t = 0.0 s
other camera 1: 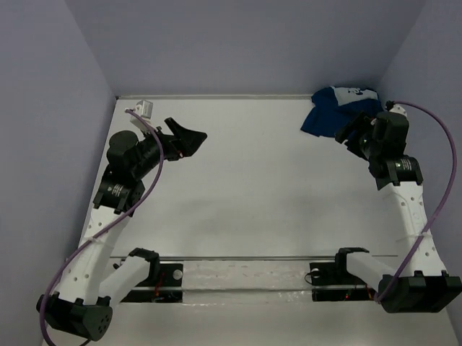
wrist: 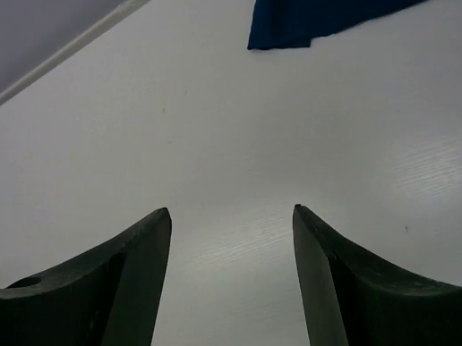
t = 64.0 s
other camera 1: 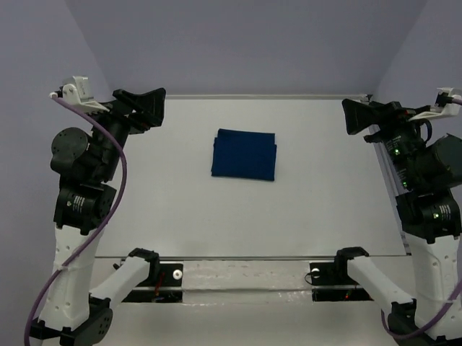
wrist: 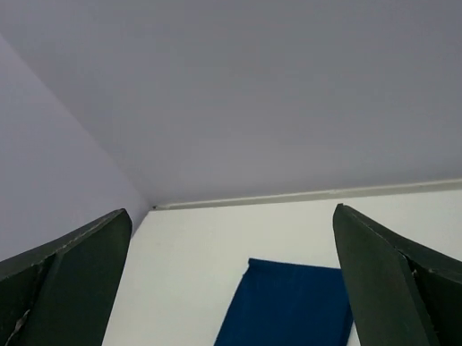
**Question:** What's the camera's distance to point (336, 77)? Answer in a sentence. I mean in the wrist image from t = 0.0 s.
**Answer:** Point (336, 77) has a depth from the camera of 417 millimetres.

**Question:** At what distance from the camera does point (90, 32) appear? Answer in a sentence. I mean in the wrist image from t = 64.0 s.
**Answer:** Point (90, 32) lies at roughly 748 millimetres from the camera.

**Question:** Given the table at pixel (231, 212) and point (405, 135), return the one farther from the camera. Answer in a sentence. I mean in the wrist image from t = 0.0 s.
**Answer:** Between point (405, 135) and the table at pixel (231, 212), the one that lies farther from the camera is the table at pixel (231, 212).

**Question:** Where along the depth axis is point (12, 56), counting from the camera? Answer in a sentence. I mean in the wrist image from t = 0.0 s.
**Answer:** Relative to the camera, point (12, 56) sits at a depth of 658 millimetres.

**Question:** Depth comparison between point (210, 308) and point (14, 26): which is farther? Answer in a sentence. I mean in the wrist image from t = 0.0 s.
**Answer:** Looking at point (210, 308) and point (14, 26), the one further back is point (14, 26).

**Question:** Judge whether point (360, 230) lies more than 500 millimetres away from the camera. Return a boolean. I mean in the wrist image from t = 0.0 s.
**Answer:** false

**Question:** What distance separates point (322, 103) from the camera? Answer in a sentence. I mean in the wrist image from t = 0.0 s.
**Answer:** Point (322, 103) sits 421 millimetres from the camera.

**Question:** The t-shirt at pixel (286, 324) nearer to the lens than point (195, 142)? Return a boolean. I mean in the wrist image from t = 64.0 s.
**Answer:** true

